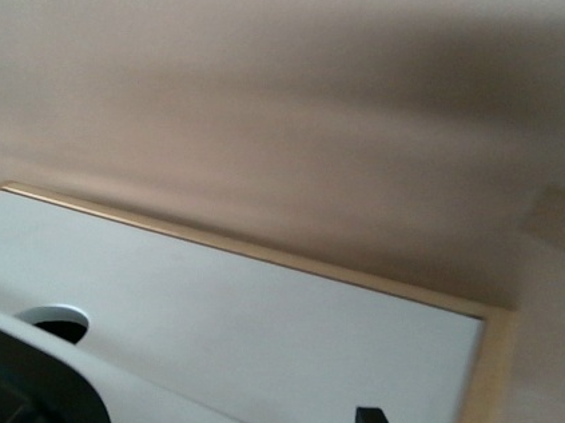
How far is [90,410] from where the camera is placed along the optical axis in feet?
0.42

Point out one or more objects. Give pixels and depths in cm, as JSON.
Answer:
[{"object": "panel", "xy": [239, 319], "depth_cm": 22.8}]

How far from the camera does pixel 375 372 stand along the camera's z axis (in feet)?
0.67

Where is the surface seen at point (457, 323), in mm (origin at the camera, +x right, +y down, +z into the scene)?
(75, 49, 228)

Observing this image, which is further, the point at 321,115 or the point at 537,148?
the point at 321,115

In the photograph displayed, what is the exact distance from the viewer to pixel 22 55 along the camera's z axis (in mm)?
309

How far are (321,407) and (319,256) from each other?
0.09m

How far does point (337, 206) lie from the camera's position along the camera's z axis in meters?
0.25

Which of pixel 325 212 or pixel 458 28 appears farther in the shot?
pixel 325 212

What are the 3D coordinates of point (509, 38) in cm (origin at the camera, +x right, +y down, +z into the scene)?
(8.2, -6.3, 19.5)

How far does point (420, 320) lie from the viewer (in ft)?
0.75

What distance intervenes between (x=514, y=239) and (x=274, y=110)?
4.68 inches

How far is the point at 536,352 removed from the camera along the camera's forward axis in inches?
9.14

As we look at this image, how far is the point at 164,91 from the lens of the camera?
0.891 ft

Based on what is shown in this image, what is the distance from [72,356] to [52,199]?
177mm

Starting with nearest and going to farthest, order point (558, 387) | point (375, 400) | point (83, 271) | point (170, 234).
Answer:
point (375, 400) < point (558, 387) < point (83, 271) < point (170, 234)

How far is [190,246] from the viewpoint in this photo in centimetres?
28.0

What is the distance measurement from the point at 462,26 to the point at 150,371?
0.18m
